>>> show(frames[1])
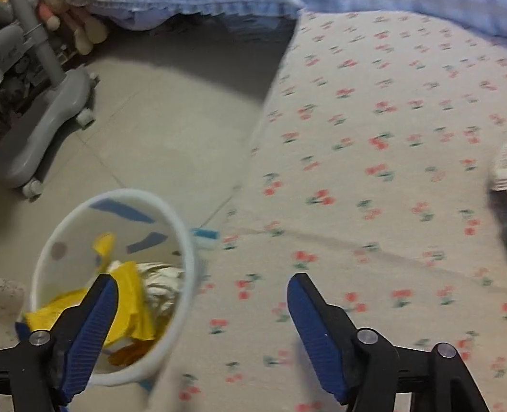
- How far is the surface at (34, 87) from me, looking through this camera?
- 112.1 centimeters
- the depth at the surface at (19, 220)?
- 77.0 centimeters
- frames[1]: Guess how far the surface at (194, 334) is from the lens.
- 18.0 centimeters
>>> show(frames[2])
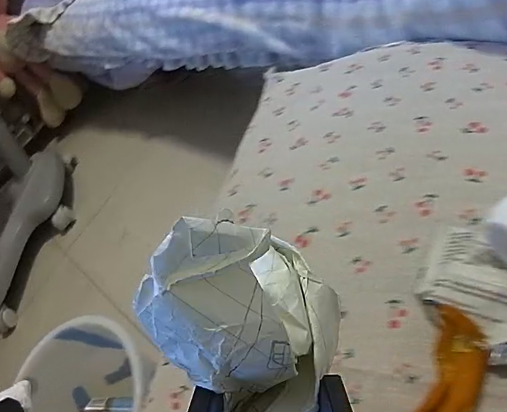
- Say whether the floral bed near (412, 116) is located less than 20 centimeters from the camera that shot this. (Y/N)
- N
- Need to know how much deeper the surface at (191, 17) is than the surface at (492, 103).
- 37.1 centimeters
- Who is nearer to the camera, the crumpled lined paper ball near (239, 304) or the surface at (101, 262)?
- The crumpled lined paper ball near (239, 304)
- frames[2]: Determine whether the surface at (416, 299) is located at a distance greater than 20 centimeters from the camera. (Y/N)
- Y
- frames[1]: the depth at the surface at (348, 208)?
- 19.0 centimeters
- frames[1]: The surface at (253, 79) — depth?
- 77.4 centimeters
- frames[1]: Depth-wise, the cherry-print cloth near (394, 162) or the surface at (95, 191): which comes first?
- The cherry-print cloth near (394, 162)
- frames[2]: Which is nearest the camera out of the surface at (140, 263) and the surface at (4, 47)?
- The surface at (140, 263)
